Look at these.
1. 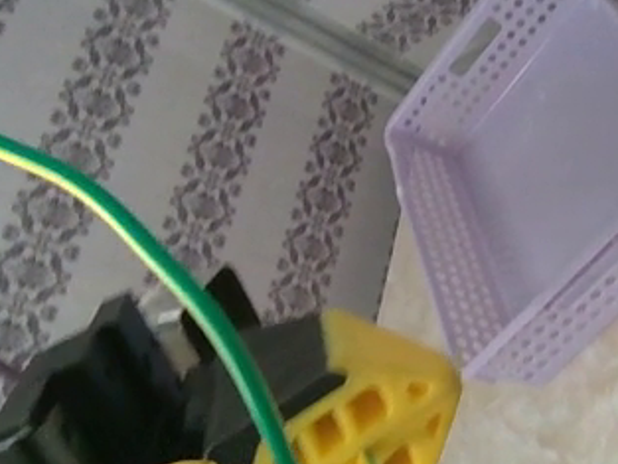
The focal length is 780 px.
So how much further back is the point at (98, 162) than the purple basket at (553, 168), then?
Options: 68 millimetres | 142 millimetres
142 millimetres
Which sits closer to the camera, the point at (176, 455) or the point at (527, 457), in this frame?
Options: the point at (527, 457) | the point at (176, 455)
the point at (176, 455)
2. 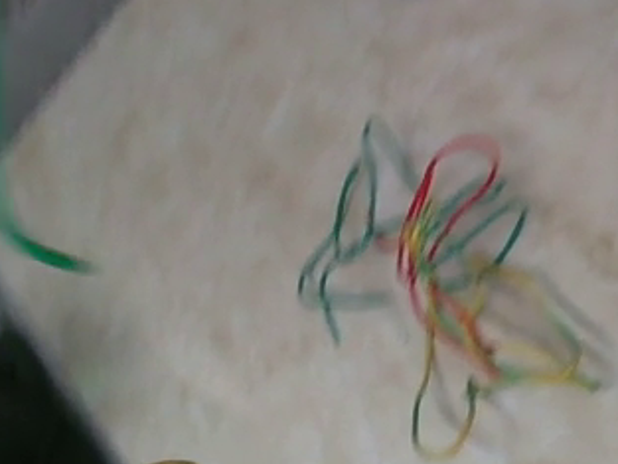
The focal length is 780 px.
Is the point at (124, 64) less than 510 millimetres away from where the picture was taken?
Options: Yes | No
No
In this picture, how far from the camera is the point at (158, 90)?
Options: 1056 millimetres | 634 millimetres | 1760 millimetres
634 millimetres
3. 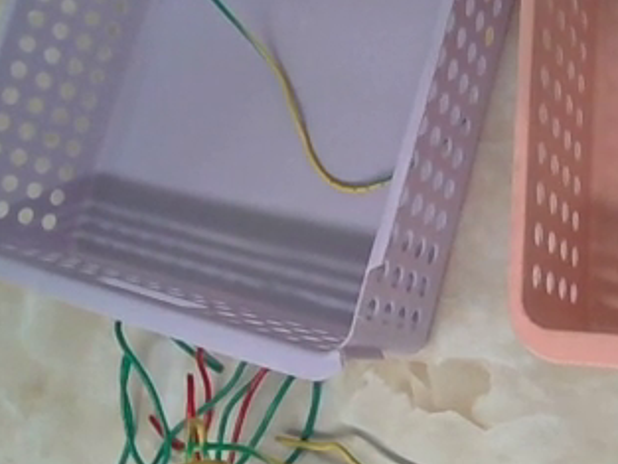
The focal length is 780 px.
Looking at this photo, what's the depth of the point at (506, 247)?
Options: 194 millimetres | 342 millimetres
342 millimetres
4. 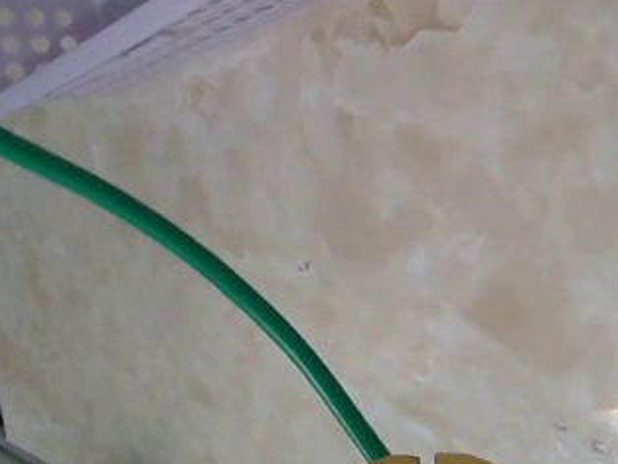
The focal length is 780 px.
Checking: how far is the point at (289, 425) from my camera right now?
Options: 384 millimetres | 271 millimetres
384 millimetres
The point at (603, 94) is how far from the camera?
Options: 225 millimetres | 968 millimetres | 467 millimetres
225 millimetres
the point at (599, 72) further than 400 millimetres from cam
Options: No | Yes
No
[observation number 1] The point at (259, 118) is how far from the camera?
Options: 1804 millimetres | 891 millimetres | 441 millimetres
891 millimetres
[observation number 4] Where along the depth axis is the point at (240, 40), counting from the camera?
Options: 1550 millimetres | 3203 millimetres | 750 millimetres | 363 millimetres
363 millimetres
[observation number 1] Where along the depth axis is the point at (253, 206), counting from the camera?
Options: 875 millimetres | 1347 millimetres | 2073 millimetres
875 millimetres
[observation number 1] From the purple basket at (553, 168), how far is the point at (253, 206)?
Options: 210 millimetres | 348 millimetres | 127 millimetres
348 millimetres
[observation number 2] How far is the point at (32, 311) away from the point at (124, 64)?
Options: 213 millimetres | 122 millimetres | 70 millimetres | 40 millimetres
213 millimetres
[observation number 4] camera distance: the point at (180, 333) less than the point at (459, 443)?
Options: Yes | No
No
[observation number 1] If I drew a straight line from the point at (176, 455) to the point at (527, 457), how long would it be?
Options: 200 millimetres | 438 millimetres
438 millimetres
